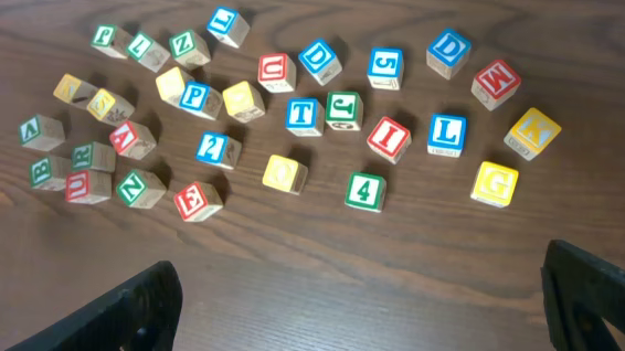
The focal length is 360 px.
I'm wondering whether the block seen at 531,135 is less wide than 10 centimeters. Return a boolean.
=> True
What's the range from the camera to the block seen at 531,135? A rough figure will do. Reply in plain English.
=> The block seen at 531,135 appears at a camera distance of 30 centimeters.
